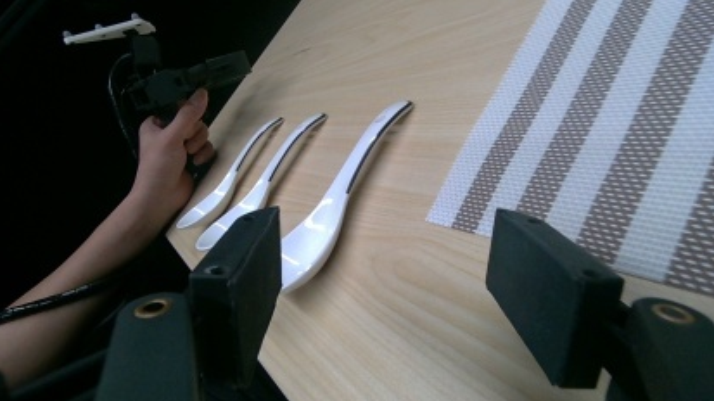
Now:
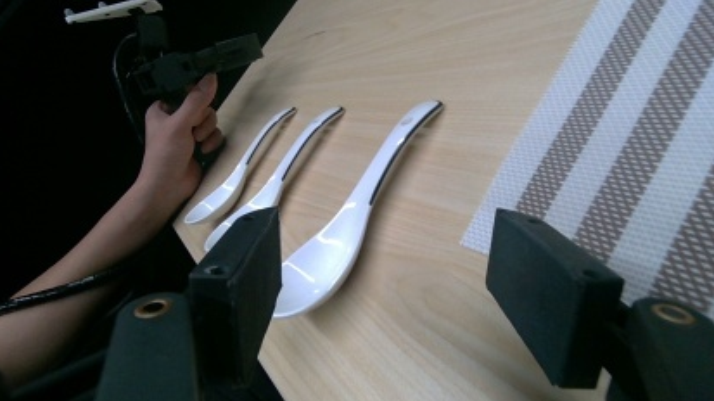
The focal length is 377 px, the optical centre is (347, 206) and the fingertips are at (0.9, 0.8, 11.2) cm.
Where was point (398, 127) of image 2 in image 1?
[372, 125]
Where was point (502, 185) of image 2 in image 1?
[461, 167]
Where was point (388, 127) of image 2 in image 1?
[364, 127]
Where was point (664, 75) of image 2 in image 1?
[592, 65]
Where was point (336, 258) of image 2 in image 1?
[317, 243]
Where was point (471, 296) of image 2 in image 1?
[434, 263]
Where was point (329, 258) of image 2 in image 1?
[311, 243]
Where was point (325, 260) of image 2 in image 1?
[308, 245]
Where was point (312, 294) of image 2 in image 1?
[295, 276]
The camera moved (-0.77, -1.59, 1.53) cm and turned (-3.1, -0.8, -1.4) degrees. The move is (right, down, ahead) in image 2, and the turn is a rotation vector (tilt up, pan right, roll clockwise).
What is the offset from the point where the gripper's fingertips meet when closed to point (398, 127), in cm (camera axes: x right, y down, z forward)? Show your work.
Match in image 1: (372, 125)
Lens distortion: small
With the camera's turn undone = (372, 125) rotated by (3.1, 0.8, 1.4) degrees = (380, 104)
Shift in y = 104 - 127 = -23 px
Pixels from centre = 104 - 206 = -102 px
Depth = (focal length * move down - pixels from centre * move ahead) / shift = (377 * (-1.59) - (-102) * 1.53) / (-23) = (-599.43 - (-156.06)) / (-23) = -443.37 / (-23) = 19.3 cm
Right of the camera = (x - centre x) * depth / focal length = (398 - 347) * 19.3 / 377 = 2.6 cm
Down from the camera = (y - centre y) * depth / focal length = (127 - 206) * 19.3 / 377 = -4.0 cm
From the fingertips = (right, down, depth) - fingertips = (2.6, -4.0, 19.3) - (0.9, 0.8, 11.2) = (1.7, -4.8, 8.1) cm
Between the fingers? no
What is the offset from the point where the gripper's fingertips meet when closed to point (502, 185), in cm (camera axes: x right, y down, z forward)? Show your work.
Match in image 1: (461, 167)
Lens distortion: small
With the camera's turn undone = (461, 167) rotated by (3.1, 0.8, 1.4) degrees = (469, 149)
Shift in y = 149 - 185 = -36 px
Pixels from centre = 149 - 206 = -57 px
Depth = (focal length * move down - pixels from centre * move ahead) / shift = (377 * (-1.59) - (-57) * 1.53) / (-36) = (-599.43 - (-87.21)) / (-36) = -512.22 / (-36) = 14.2 cm
Right of the camera = (x - centre x) * depth / focal length = (502 - 347) * 14.2 / 377 = 5.8 cm
Down from the camera = (y - centre y) * depth / focal length = (185 - 206) * 14.2 / 377 = -0.8 cm
From the fingertips = (right, down, depth) - fingertips = (5.8, -0.8, 14.2) - (0.9, 0.8, 11.2) = (4.9, -1.6, 3.0) cm
Between the fingers? no
